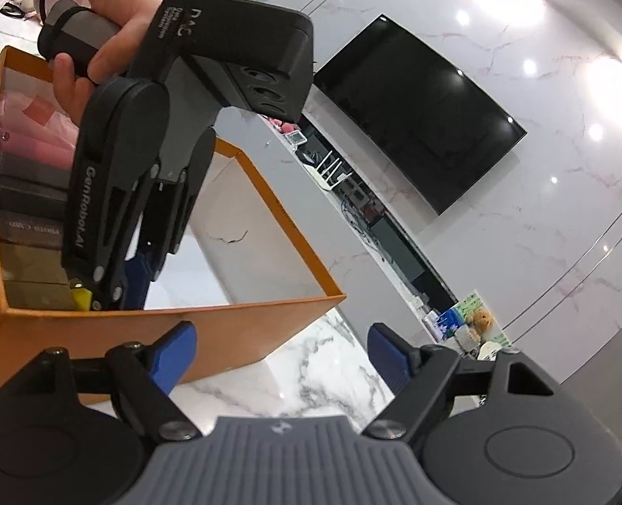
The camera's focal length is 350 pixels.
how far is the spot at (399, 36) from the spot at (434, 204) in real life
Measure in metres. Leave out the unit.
1.21

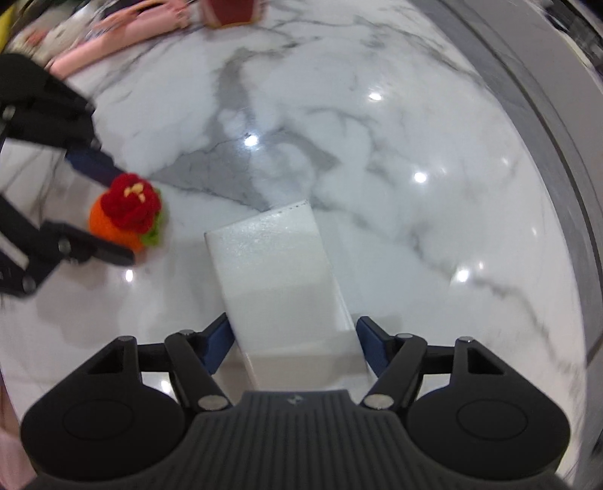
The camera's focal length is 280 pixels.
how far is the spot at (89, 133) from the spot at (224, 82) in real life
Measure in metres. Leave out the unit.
0.10

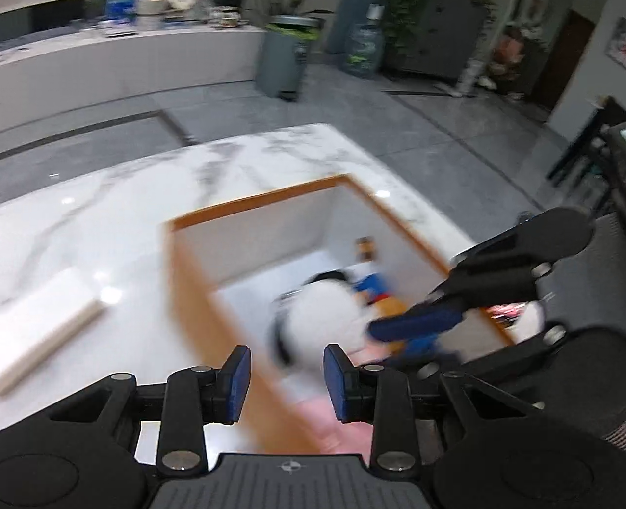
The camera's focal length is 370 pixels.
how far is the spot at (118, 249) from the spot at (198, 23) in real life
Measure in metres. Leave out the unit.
1.60

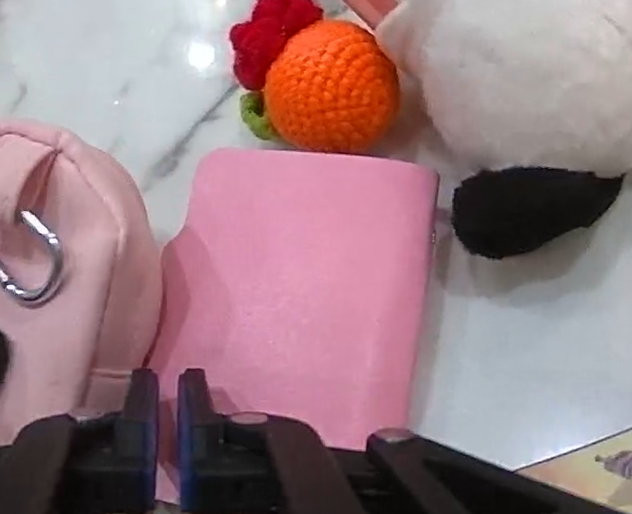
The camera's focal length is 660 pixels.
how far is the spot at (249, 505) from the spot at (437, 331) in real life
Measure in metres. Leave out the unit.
0.09

